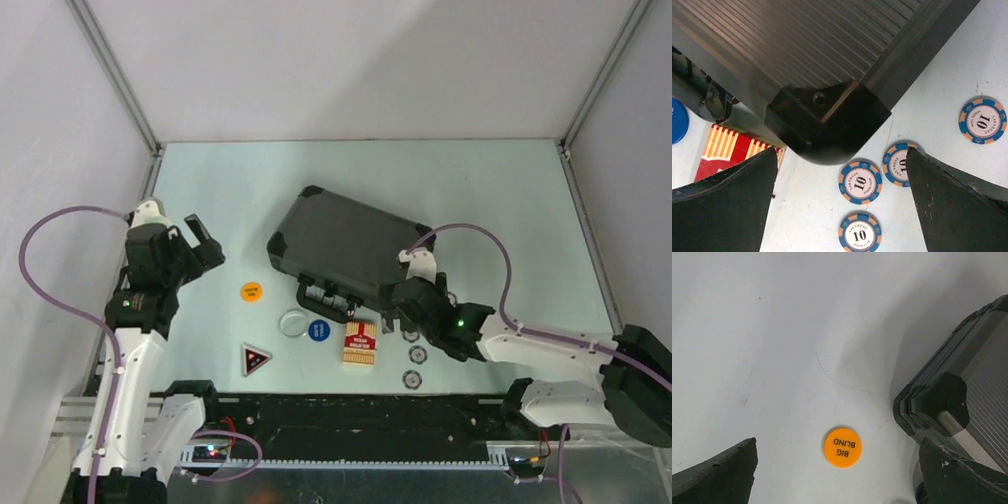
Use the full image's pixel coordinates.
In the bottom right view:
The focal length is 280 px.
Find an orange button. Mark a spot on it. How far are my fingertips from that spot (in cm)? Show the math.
Where the fingertips would meet: at (836, 443), depth ≈ 14.9 cm
Orange button: at (842, 447), depth ≈ 34.6 cm
Ahead = object depth − fingertip depth = 34.6 − 14.9 = 19.7 cm
Right of the fingertips ≈ 0.4 cm
Down from the fingertips ≈ 3.0 cm
Straight-line distance = √(ahead² + right² + down²) = √(19.7² + 0.4² + 3.0²) = 19.9 cm
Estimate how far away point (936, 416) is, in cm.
28.9
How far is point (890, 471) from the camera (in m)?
0.364
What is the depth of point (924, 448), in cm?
13.9
